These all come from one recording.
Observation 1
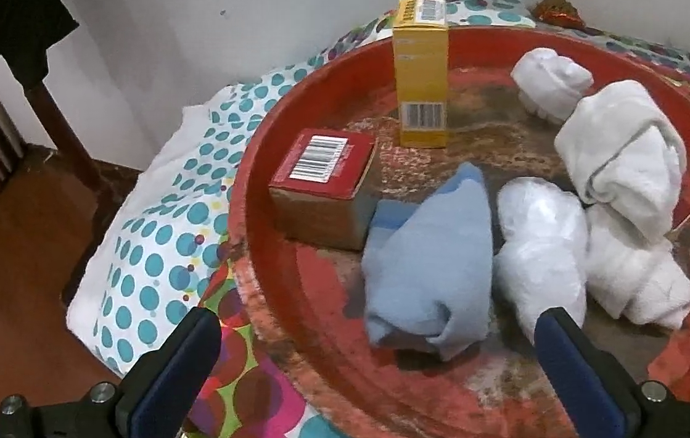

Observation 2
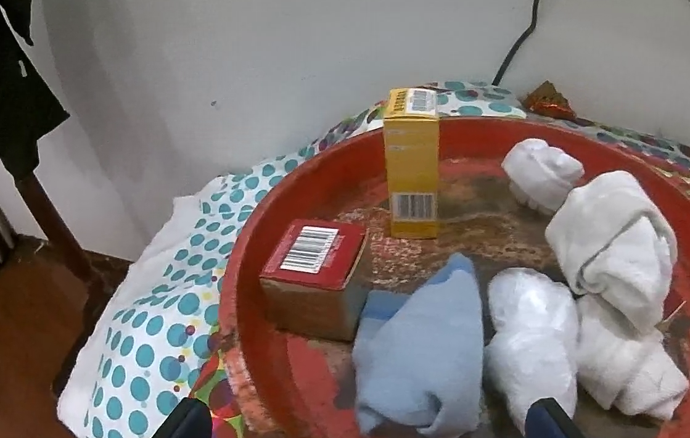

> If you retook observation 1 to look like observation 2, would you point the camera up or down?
up
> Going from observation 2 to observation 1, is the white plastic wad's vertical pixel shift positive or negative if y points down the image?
negative
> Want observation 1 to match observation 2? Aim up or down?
up
